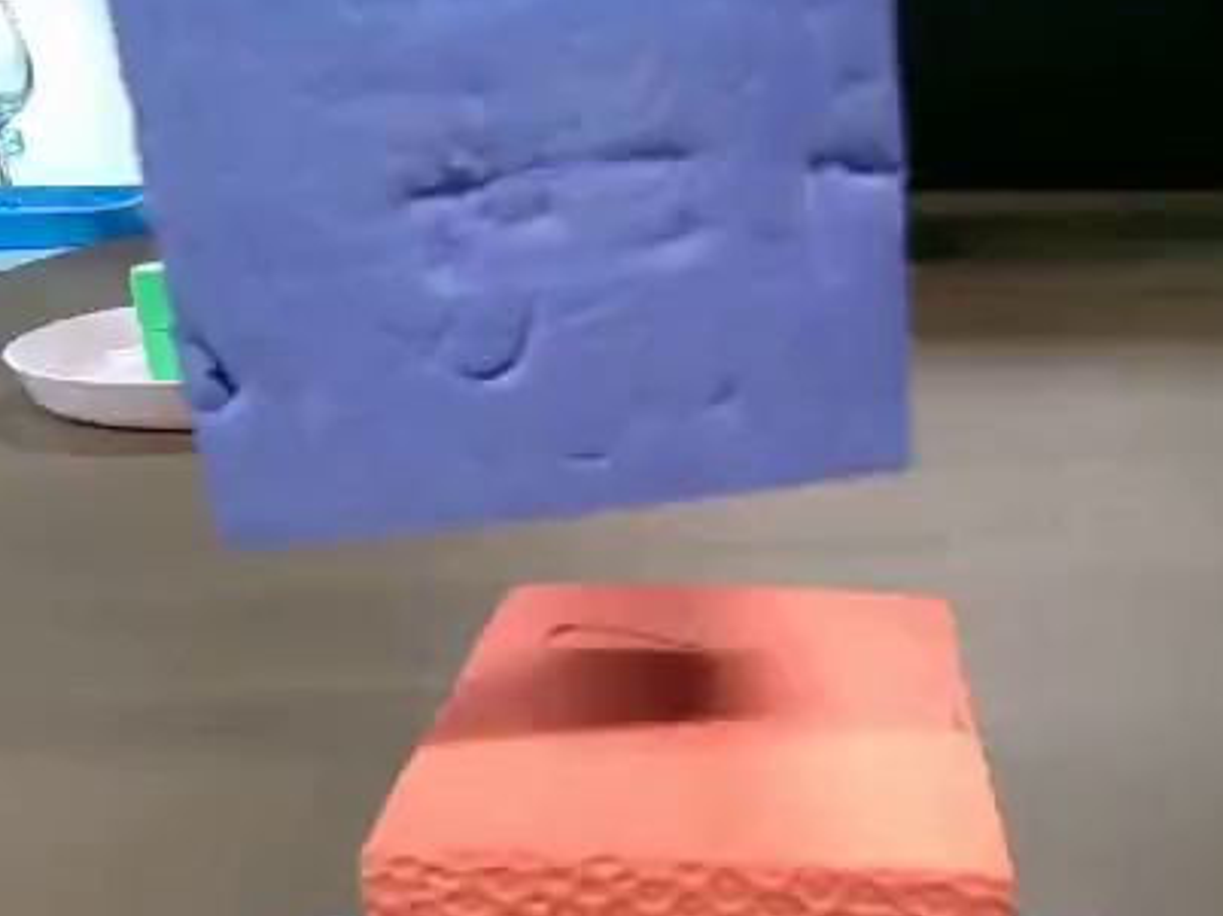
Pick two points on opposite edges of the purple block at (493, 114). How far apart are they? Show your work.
Real span ≈ 5.4 cm
Edge pixels: (141, 148), (895, 77)
Span in pixels = sqrt((895 - 141)^2 + (148 - 77)^2) = 757 px
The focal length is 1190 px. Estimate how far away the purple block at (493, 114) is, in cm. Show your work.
Depth = focal length * real span / span in pixels = 1190 * 5.4 / 757 = 8.5 cm
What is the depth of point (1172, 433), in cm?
43.9
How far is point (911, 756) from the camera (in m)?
0.120
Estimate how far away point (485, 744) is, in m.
0.121
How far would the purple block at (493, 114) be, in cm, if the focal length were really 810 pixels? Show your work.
Depth = focal length * real span / span in pixels = 810 * 5.4 / 757 = 5.8 cm
